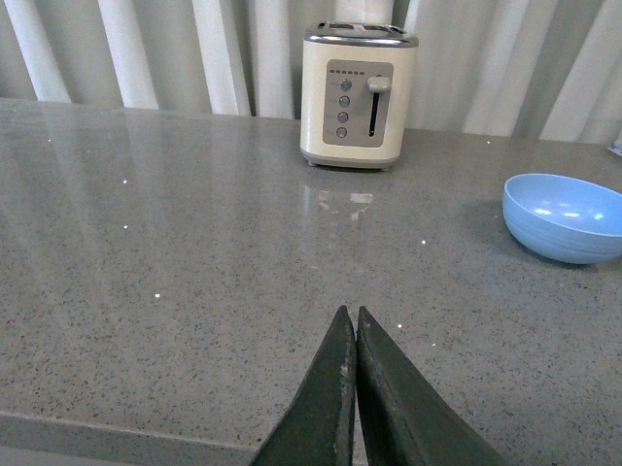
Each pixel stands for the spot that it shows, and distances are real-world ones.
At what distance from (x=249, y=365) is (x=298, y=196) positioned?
0.27 meters

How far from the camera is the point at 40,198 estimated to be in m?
0.47

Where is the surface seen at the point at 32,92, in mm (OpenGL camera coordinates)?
(-630, 331, -870)

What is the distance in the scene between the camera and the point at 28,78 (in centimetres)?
82.8

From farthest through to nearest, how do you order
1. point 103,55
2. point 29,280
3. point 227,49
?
point 103,55, point 227,49, point 29,280

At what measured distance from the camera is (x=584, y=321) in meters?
0.32

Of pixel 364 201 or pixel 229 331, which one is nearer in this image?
pixel 229 331

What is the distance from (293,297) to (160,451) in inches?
5.83

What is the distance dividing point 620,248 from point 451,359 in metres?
0.20

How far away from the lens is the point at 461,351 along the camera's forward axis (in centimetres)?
28.7

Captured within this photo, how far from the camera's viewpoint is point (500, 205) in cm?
50.0

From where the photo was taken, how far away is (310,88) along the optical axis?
0.51m

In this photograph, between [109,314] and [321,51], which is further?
[321,51]

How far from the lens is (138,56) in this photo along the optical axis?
0.76m

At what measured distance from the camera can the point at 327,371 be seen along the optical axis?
74 millimetres

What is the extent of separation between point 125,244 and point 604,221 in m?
0.50

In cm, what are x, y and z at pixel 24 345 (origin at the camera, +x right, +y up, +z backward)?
(-20.7, -7.7, -27.8)
